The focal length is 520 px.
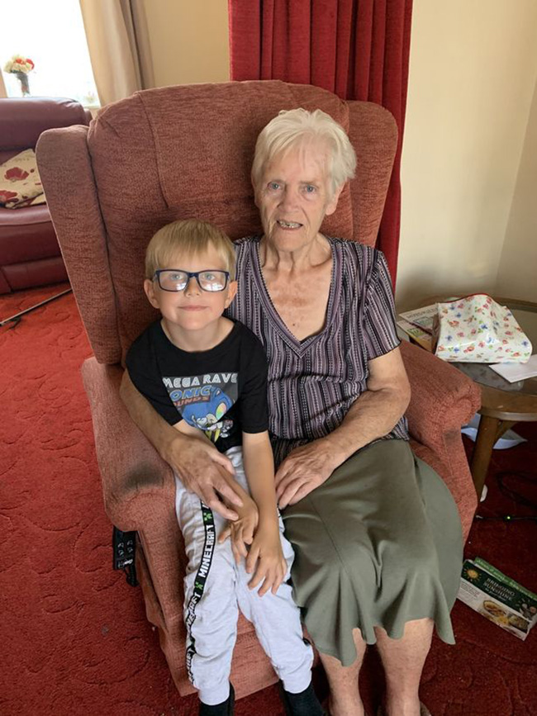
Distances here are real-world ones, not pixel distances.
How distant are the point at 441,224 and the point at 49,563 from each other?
76.4 inches

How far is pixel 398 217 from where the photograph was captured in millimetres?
1841

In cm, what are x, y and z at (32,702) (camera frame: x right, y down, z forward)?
(-58, 85, 128)

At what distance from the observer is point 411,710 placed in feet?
3.76

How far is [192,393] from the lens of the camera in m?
1.17

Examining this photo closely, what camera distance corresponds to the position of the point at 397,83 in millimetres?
1644

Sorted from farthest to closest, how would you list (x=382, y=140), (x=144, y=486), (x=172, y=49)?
(x=172, y=49)
(x=382, y=140)
(x=144, y=486)

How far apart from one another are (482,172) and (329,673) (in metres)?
1.90

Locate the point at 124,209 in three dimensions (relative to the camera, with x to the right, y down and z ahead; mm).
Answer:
(-352, -363, 1261)

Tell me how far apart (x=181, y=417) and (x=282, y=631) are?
0.49 metres

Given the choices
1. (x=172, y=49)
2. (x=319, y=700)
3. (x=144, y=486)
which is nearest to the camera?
(x=144, y=486)

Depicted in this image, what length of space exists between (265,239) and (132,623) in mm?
1120

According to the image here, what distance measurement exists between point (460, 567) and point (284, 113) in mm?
1074

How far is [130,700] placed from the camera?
1.27 metres

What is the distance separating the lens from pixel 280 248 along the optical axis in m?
1.21

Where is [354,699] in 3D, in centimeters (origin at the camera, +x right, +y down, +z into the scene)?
(19, 76, 115)

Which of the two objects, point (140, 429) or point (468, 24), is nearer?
point (140, 429)

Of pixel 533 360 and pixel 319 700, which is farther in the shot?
pixel 533 360

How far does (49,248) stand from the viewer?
325cm

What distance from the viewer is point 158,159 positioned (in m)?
1.24

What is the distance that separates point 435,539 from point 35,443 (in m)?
1.67

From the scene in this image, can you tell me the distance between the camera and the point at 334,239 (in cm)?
133

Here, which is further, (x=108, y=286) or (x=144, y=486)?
(x=108, y=286)
